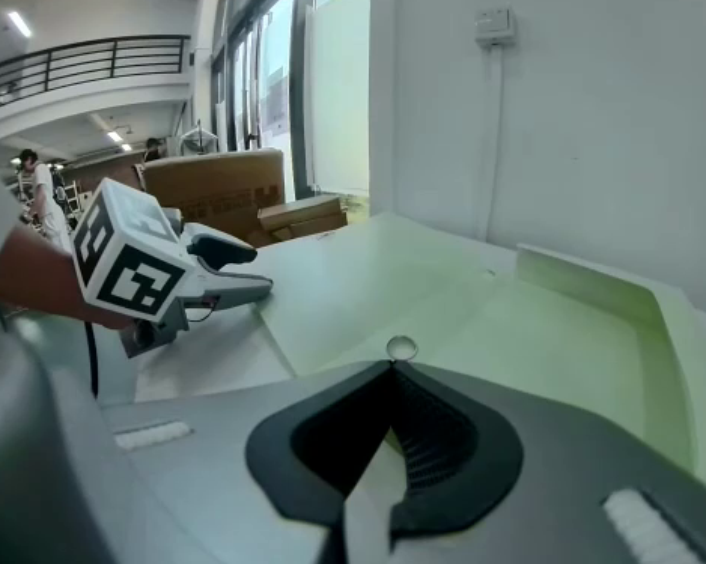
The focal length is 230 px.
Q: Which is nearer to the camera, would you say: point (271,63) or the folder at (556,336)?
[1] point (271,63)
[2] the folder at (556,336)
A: [2] the folder at (556,336)
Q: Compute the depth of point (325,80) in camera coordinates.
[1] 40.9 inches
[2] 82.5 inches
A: [1] 40.9 inches
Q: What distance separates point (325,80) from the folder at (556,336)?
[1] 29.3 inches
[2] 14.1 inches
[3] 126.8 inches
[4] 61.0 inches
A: [4] 61.0 inches
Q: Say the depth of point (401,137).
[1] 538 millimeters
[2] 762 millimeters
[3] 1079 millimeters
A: [1] 538 millimeters
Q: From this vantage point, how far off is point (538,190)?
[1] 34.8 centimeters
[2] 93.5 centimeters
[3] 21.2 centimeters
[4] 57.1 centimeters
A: [1] 34.8 centimeters
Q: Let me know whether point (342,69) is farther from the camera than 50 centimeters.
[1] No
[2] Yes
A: [2] Yes
